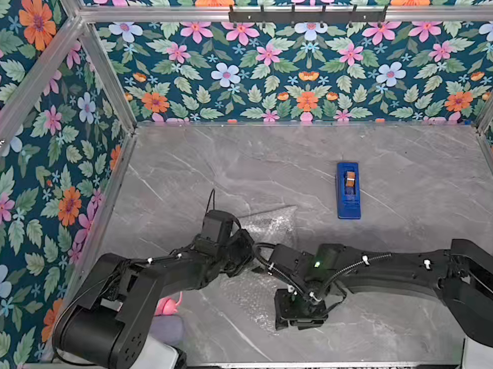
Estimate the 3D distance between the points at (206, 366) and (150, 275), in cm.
40.6
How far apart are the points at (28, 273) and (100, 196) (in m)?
0.32
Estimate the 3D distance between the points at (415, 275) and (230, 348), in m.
0.50
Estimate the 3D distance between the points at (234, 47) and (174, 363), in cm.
78.5
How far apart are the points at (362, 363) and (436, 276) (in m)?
0.41
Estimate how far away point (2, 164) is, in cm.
73.3
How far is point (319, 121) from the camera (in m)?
1.25
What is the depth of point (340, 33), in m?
1.02
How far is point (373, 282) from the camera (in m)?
0.55
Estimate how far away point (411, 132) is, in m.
1.23
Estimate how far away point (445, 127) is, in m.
1.23
